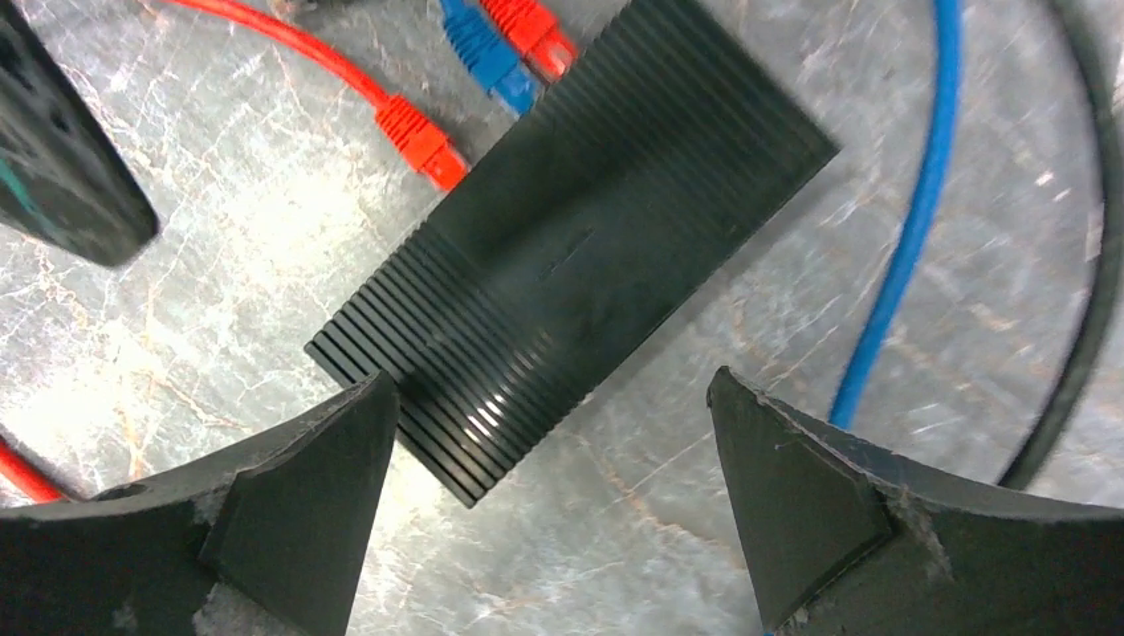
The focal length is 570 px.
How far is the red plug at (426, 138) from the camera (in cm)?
16.5
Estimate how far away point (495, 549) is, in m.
0.190
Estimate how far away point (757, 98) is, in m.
0.146
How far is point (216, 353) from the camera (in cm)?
18.9
